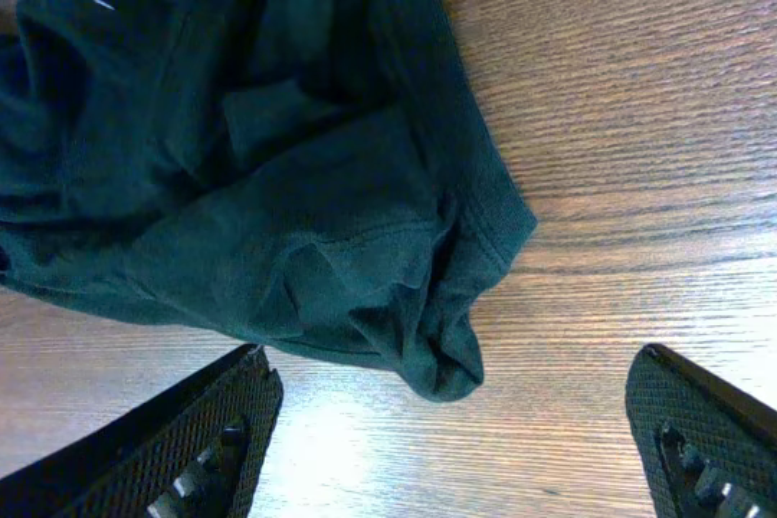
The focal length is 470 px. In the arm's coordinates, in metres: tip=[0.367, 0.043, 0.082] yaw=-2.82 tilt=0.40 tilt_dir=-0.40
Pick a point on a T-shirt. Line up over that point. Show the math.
T-shirt: pixel (255, 189)
Going straight down, the gripper lands at: (525, 308)
Offset right in the image ≈ -0.104 m
Offset up in the image ≈ 0.046 m
Image right, in the arm's axes = (cos(yaw), sin(yaw)) = (cos(-2.82), sin(-2.82)) = (-0.949, -0.316)
Image up, in the arm's axes = (-sin(yaw), cos(yaw)) = (0.316, -0.949)
Move = offset right * image right + offset up * image up = -0.104 * (-0.949, -0.316) + 0.046 * (0.316, -0.949) = (0.113, -0.011) m
Target = tip + move = (0.367, 0.043) + (0.113, -0.011) = (0.480, 0.032) m
Distance to move = sqrt(0.113^2 + (-0.011)^2) = 0.114 m
Lined up already (within 0.02 m)? 0.114 >= 0.02, so no
